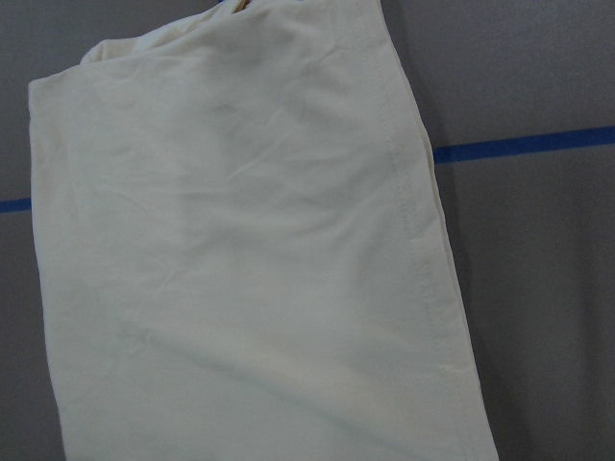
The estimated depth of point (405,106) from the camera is 0.270 meters.
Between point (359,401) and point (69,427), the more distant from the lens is point (69,427).
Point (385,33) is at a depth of 0.278 meters.
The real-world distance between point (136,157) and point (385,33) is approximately 0.193 meters.
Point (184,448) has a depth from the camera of 0.309 meters.
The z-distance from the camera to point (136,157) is 0.324 meters.
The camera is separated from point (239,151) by 0.306 meters.
